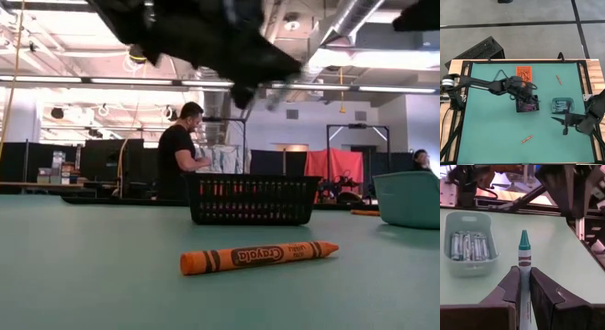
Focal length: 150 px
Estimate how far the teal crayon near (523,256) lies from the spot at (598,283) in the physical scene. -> 40.8 cm.
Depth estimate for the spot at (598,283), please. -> 43.1 cm.
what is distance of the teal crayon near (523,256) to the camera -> 9.5 cm.
